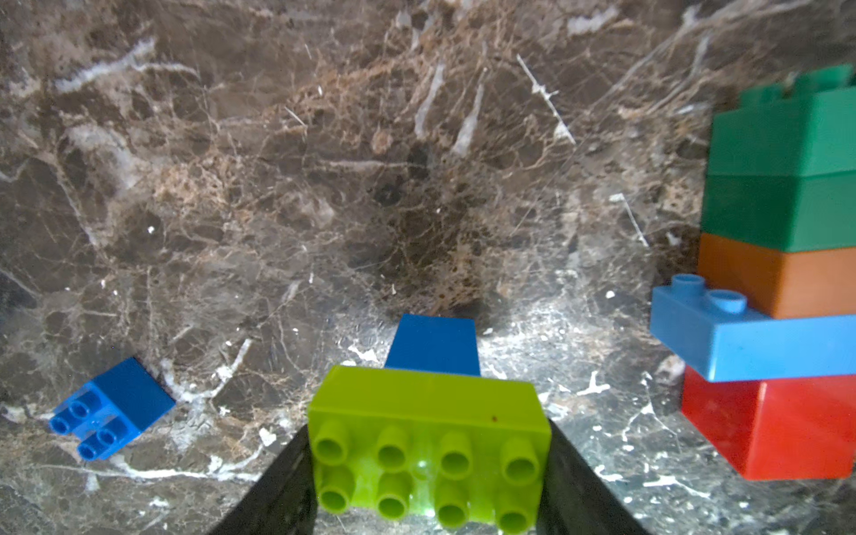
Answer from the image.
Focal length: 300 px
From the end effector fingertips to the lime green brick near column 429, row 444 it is 0.02 m.
